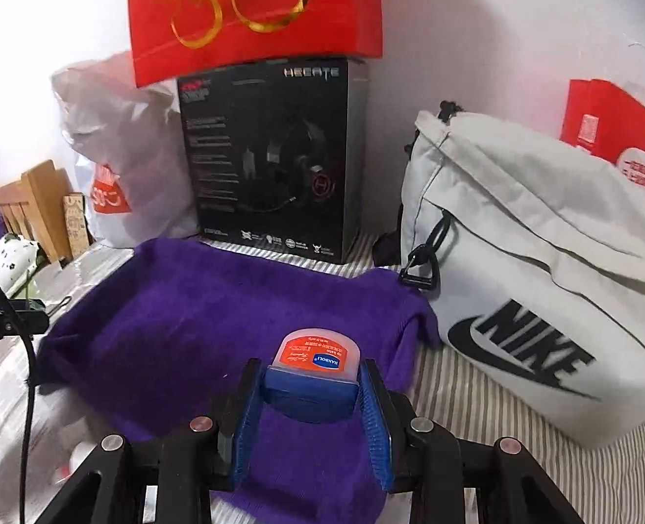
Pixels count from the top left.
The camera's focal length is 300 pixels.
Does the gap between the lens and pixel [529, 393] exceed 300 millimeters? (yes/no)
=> No.
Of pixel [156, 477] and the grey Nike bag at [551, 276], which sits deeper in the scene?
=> The grey Nike bag at [551, 276].
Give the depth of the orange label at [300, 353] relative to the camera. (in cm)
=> Around 10.8 centimeters.
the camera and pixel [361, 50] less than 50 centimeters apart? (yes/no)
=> Yes.
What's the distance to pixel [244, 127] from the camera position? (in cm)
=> Around 30.0 centimeters.
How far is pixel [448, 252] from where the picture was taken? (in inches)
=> Around 8.4 inches.
